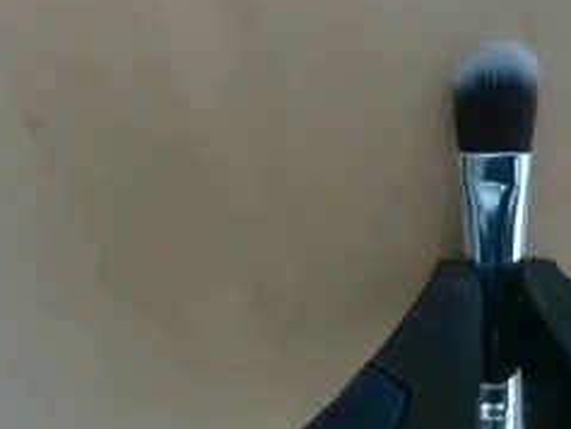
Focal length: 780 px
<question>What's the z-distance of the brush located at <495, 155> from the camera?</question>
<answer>10.4 centimetres</answer>
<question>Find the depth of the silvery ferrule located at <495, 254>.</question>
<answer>10.6 centimetres</answer>
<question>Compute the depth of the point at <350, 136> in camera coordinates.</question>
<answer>10.9 centimetres</answer>
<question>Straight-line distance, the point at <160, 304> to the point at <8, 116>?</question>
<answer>3.2 centimetres</answer>
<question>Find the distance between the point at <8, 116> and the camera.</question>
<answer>11.2 centimetres</answer>
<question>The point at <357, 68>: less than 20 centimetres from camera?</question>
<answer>yes</answer>
